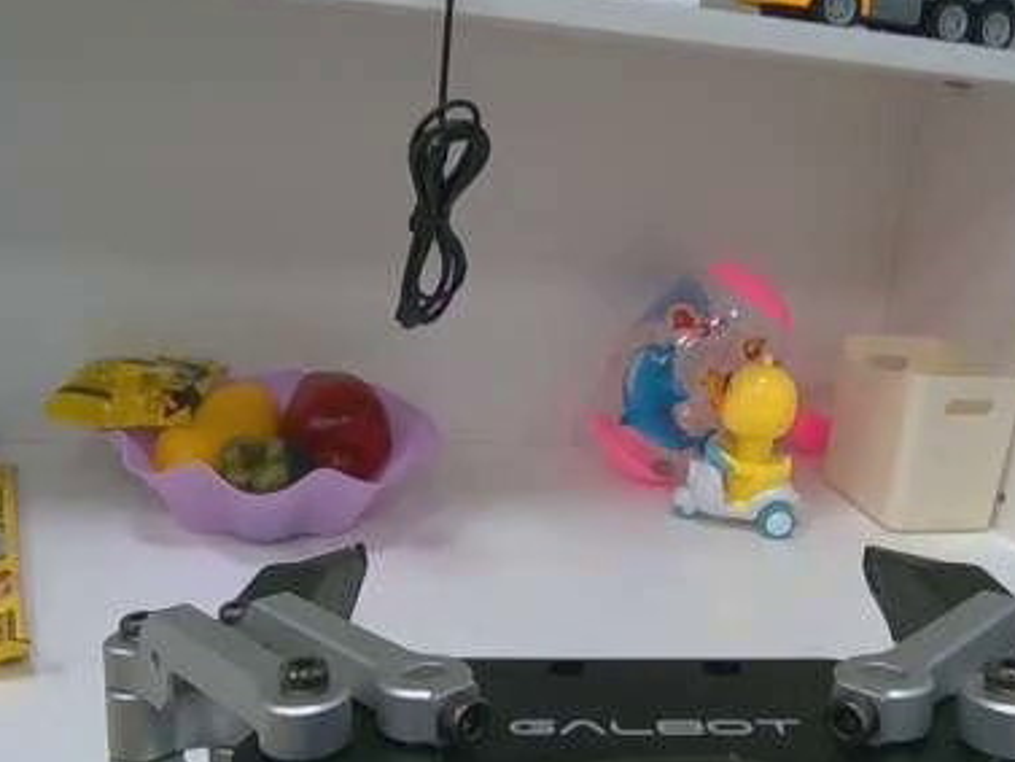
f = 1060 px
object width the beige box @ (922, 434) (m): 0.125
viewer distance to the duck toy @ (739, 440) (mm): 735
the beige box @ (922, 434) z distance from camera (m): 0.744
